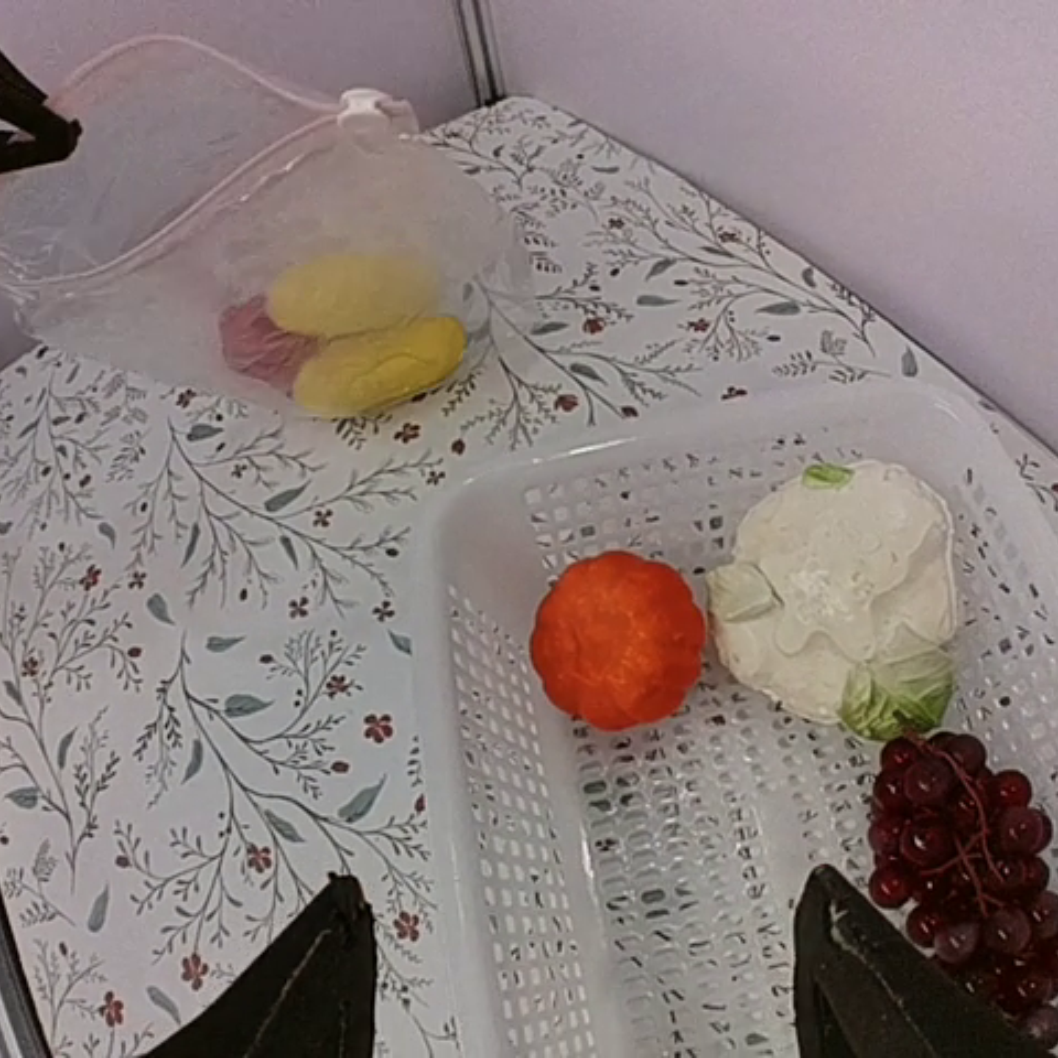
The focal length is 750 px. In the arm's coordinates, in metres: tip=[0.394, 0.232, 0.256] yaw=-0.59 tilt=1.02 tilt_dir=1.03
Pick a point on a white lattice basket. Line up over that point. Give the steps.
White lattice basket: at (624, 871)
Where the gripper would land: (635, 944)
Gap right in the image ~ -0.003 m
Gap up in the image ~ 0.035 m
Image right, in the arm's axes = (cos(yaw), sin(yaw)) = (cos(-0.59), sin(-0.59)) = (0.831, -0.556)
Image up, in the arm's axes = (-sin(yaw), cos(yaw)) = (0.556, 0.831)
Move = gap right * image right + gap up * image up = -0.003 * (0.831, -0.556) + 0.035 * (0.556, 0.831) = (0.017, 0.031) m
Target = tip + move = (0.394, 0.232) + (0.017, 0.031) = (0.411, 0.263) m
Distance to move = sqrt(0.017**2 + 0.031**2) = 0.035 m
Lined up already (within 0.02 m)? 0.035 >= 0.02, so no
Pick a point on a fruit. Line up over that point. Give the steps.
Fruit: at (620, 627)
Where the gripper would land: (635, 944)
Gap right in the image ~ 0.002 m
Gap up in the image ~ 0.129 m
Image right, in the arm's axes = (cos(yaw), sin(yaw)) = (cos(-0.59), sin(-0.59)) = (0.831, -0.556)
Image up, in the arm's axes = (-sin(yaw), cos(yaw)) = (0.556, 0.831)
Move = gap right * image right + gap up * image up = 0.002 * (0.831, -0.556) + 0.129 * (0.556, 0.831) = (0.073, 0.106) m
Target = tip + move = (0.394, 0.232) + (0.073, 0.106) = (0.467, 0.338) m
Distance to move = sqrt(0.073**2 + 0.106**2) = 0.129 m
Lined up already (within 0.02 m)? 0.129 >= 0.02, so no
